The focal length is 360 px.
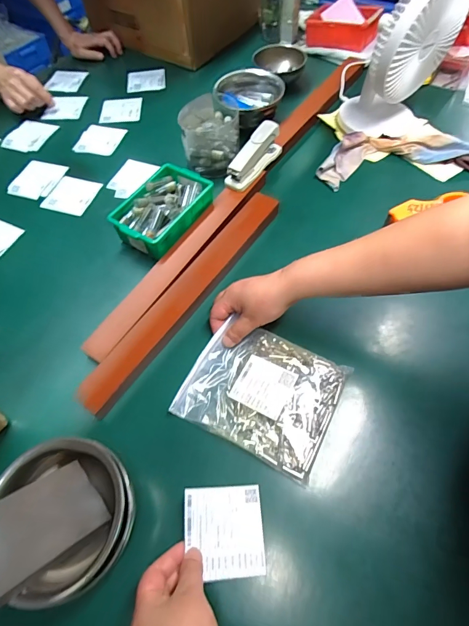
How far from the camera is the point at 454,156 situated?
1.977 feet

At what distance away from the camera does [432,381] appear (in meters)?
0.435

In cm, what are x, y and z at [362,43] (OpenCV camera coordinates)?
(28.0, -58.9, 78.6)

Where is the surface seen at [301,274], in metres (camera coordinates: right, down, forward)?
(0.072, -0.042, 0.387)

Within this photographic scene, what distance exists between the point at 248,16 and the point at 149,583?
46.50 inches

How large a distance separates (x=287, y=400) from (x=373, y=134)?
0.512 meters

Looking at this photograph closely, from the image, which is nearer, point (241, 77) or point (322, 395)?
point (322, 395)

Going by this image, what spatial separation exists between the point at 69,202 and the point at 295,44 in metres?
0.675

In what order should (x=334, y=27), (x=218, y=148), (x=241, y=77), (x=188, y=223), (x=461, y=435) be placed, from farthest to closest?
(x=334, y=27) → (x=241, y=77) → (x=218, y=148) → (x=188, y=223) → (x=461, y=435)

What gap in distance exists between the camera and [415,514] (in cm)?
37.1

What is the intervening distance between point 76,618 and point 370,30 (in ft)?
3.495

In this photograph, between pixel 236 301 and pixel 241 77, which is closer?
pixel 236 301

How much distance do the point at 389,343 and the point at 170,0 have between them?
2.564ft

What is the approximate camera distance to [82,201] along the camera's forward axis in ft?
2.028

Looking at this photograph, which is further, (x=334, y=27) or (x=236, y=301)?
(x=334, y=27)

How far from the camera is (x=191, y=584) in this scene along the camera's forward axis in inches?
11.60

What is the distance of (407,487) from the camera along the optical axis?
1.267ft

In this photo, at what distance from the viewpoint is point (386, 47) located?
0.507 meters

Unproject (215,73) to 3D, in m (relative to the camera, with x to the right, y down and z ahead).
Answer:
(-0.042, -0.531, 0.797)

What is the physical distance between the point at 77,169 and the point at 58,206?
11.0 cm

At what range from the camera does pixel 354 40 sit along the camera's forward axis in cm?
77.9

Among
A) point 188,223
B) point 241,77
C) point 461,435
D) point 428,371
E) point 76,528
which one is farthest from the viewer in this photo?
point 241,77

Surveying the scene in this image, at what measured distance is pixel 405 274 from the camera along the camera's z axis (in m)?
0.337
